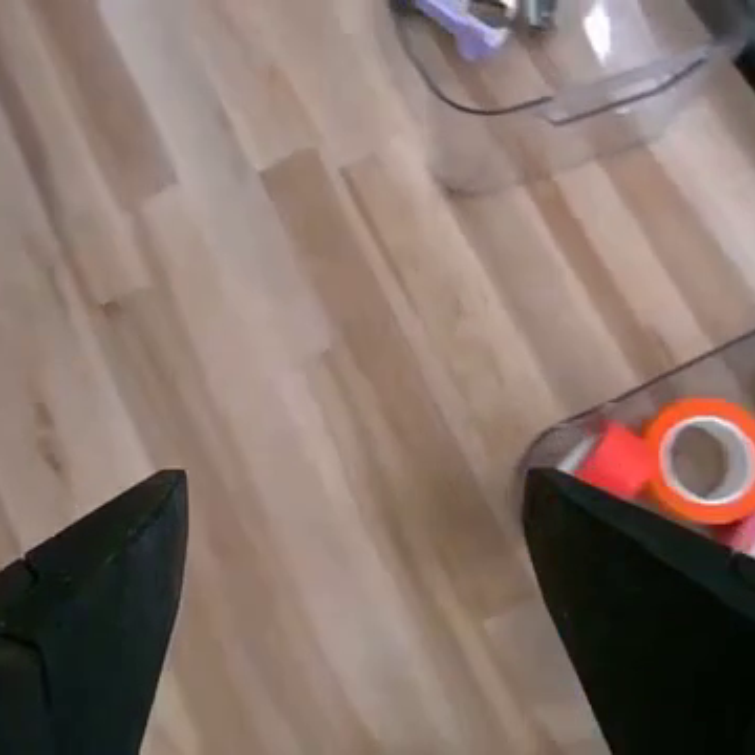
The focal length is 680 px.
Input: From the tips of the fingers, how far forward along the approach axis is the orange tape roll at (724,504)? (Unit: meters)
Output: 0.187 meters.
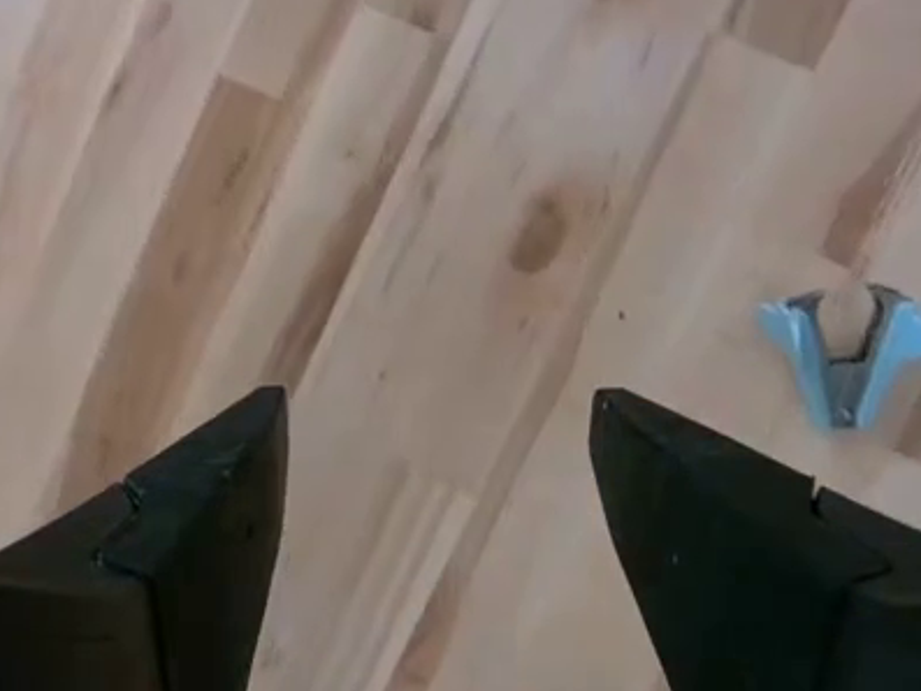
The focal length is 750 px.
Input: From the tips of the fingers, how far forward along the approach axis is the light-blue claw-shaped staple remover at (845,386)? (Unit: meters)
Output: 0.154 meters.
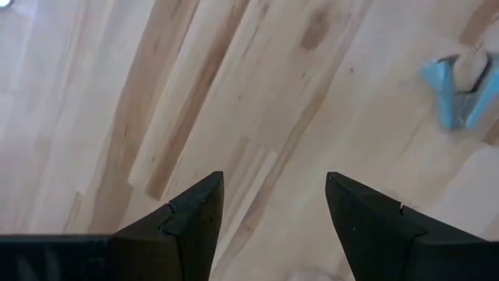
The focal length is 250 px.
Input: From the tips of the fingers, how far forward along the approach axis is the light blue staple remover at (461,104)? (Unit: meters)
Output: 0.088 meters.
